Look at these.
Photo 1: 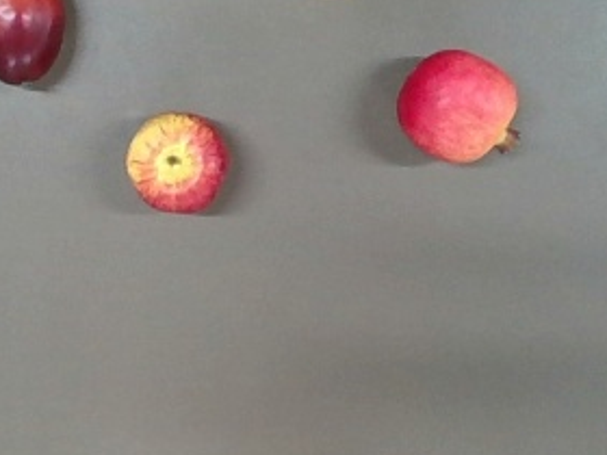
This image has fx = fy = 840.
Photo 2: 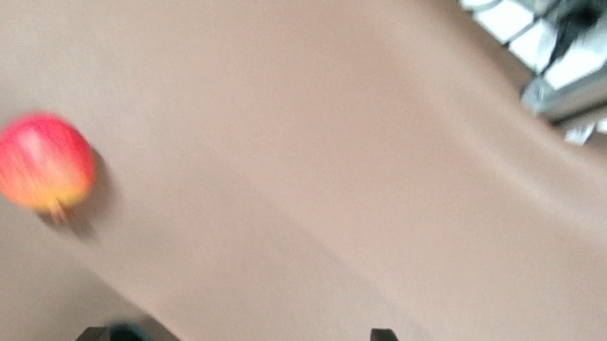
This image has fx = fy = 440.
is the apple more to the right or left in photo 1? Left
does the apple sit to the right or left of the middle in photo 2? Left
